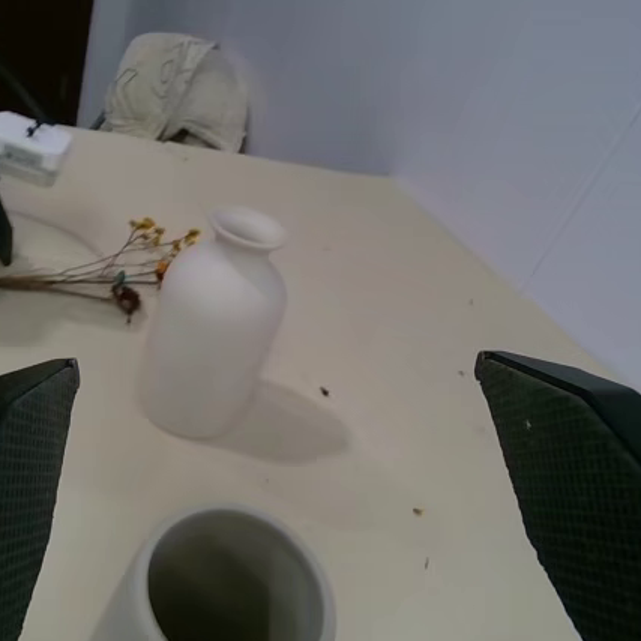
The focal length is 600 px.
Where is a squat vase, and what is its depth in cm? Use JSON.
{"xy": [210, 328], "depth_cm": 34.1}
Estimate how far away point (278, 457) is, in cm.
39.8
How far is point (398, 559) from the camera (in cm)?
35.6
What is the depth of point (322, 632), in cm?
15.5
